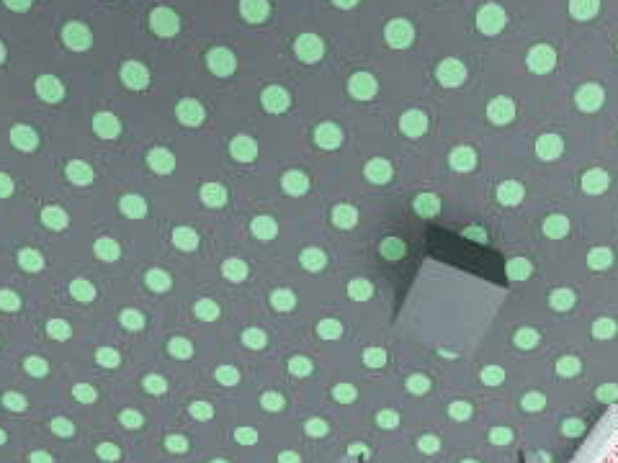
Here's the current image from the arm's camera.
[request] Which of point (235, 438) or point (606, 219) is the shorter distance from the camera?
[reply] point (606, 219)
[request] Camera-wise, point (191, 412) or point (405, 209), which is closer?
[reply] point (405, 209)
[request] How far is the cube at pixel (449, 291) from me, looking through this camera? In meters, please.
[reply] 0.245
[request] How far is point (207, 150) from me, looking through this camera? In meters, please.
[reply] 0.267
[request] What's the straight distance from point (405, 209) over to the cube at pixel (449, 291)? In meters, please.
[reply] 0.033
